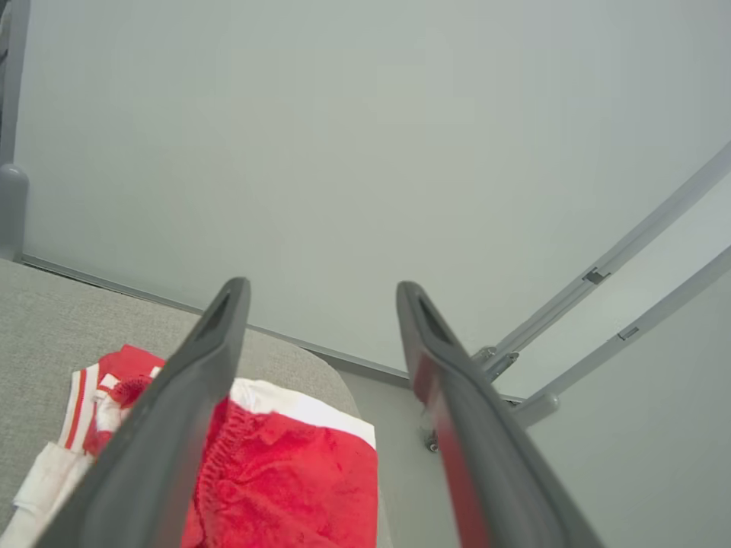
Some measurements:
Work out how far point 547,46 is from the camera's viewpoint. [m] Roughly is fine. 0.54m
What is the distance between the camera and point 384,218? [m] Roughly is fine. 0.65m
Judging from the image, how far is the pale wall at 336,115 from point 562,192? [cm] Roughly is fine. 42cm
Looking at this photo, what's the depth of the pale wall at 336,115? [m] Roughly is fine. 0.54m
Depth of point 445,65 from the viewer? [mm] 532mm
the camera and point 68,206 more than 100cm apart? Nope
